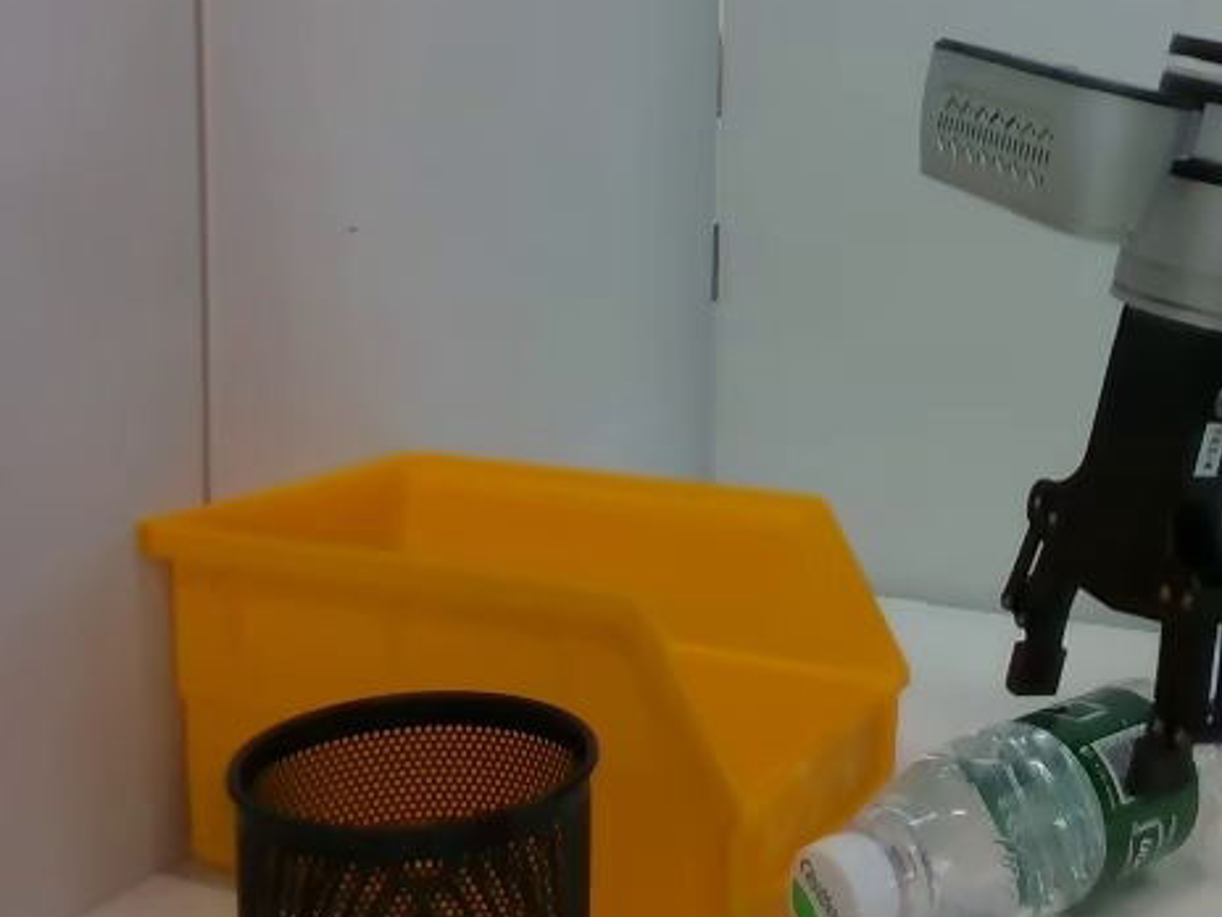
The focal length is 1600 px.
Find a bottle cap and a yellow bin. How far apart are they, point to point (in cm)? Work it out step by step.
Bottle cap: at (846, 891), depth ≈ 45.4 cm
Yellow bin: at (699, 617), depth ≈ 58.7 cm
Offset across the image ≈ 7.5 cm
Depth offset = 58.7 - 45.4 = 13.3 cm
Total distance = sqrt(offset across the image^2 + depth offset^2) = sqrt(7.5^2 + 13.3^2) = 15.3 cm
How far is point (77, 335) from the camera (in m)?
0.486
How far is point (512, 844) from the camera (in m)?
0.342
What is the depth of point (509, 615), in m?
0.466
